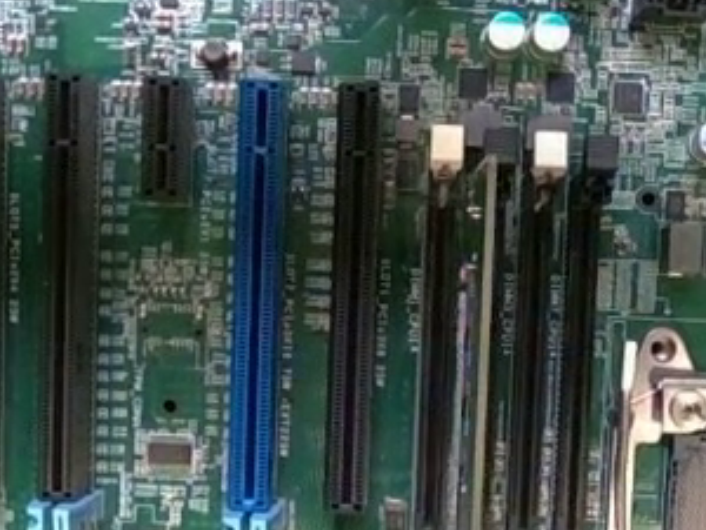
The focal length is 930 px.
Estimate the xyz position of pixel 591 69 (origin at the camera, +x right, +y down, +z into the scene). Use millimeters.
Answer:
(52, -42, 204)

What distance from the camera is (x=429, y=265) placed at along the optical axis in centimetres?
20.0

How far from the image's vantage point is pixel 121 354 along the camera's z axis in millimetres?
205

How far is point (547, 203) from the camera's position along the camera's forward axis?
195mm

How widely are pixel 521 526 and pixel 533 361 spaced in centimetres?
3.6

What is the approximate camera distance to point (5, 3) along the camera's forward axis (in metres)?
0.208

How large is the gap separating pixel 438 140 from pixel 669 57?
0.058m

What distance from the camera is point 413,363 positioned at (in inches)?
7.97

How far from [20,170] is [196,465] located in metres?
0.075

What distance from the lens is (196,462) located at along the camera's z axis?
204 millimetres

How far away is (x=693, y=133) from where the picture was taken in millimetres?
199

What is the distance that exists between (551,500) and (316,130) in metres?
0.096

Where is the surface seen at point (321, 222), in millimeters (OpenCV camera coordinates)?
(-7, -9, 204)

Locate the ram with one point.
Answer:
[481, 368]

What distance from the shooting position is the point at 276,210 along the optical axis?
0.200 metres
